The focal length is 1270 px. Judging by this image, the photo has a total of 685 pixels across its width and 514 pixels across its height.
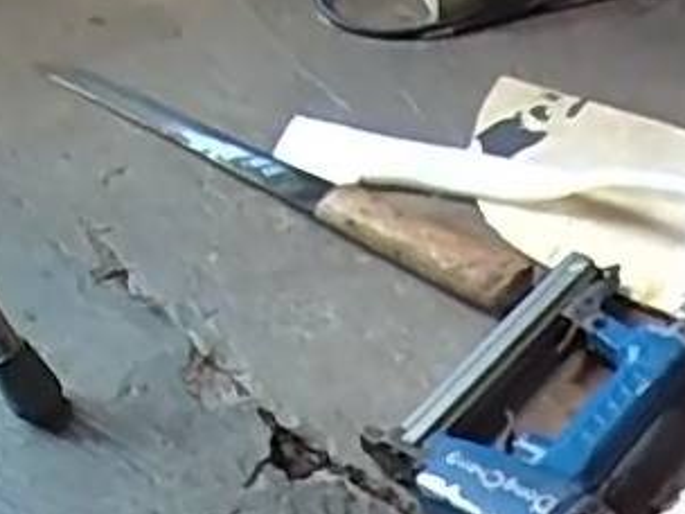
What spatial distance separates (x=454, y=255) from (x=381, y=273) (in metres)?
0.05

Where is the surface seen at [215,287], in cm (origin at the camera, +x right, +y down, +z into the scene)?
(-8.0, 1.9, 79.5)

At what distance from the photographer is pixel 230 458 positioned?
2.284 feet

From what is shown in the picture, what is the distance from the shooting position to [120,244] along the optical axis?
82.4cm

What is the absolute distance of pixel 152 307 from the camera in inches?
30.94

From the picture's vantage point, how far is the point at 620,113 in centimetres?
88.3

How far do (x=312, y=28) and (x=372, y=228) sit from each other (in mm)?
248

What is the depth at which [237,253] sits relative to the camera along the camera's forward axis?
2.665 feet

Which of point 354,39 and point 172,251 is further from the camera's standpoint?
point 354,39

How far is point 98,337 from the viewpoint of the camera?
0.77 metres

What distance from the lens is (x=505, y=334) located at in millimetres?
713

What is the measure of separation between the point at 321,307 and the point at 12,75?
0.34 meters

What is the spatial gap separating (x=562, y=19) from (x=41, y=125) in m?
0.39

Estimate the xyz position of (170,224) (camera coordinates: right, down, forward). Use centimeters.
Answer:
(-11.3, -2.1, 83.7)

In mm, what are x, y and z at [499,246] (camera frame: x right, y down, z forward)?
(95, -6, 775)

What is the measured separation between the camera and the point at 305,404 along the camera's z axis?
0.72 m

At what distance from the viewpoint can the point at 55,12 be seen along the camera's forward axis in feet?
3.30

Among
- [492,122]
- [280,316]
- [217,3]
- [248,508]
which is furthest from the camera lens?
[217,3]

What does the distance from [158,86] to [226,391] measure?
28.9cm

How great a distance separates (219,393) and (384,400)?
9.7 centimetres

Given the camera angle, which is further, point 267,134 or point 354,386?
point 267,134

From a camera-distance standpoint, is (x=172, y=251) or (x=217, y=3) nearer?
(x=172, y=251)

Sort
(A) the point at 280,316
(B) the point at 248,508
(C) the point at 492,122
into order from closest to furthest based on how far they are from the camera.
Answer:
(B) the point at 248,508 < (A) the point at 280,316 < (C) the point at 492,122
